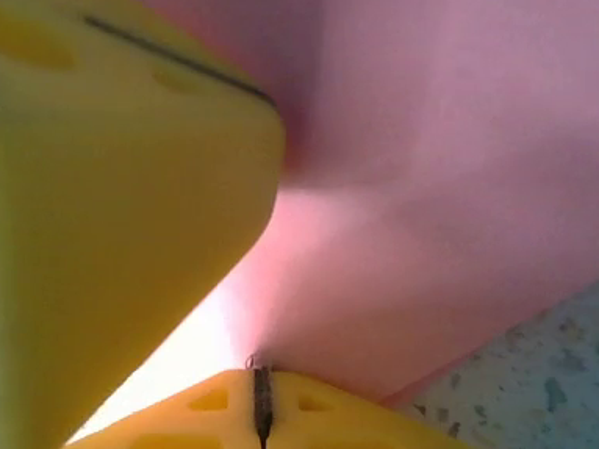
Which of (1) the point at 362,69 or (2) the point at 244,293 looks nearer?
(1) the point at 362,69

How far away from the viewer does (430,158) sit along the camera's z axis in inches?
2.76

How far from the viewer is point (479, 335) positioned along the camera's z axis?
0.08 meters

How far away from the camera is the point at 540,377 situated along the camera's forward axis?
75 mm

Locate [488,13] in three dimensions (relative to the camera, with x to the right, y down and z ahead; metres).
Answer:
(0.019, -0.021, 0.061)

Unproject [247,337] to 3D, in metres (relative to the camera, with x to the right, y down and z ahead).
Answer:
(-0.008, 0.017, 0.095)

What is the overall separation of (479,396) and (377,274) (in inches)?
0.77

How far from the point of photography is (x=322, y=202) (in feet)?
0.26

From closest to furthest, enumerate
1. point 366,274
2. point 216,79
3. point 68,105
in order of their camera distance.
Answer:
point 68,105 → point 216,79 → point 366,274

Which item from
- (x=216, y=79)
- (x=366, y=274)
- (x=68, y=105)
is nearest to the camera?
(x=68, y=105)

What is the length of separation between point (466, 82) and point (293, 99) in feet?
0.07

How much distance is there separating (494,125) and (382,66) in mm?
14

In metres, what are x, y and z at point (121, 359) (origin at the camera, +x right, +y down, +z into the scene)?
(-0.015, 0.011, 0.050)

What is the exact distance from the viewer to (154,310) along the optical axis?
5.2cm

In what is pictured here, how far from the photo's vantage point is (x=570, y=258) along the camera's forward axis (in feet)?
0.22

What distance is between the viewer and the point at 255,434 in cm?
7.2

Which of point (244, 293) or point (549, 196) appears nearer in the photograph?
point (549, 196)

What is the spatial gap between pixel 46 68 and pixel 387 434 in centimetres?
5.4

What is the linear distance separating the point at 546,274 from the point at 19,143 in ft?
0.19

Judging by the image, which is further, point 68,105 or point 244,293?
point 244,293

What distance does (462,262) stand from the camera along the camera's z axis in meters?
0.07

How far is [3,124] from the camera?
0.03m
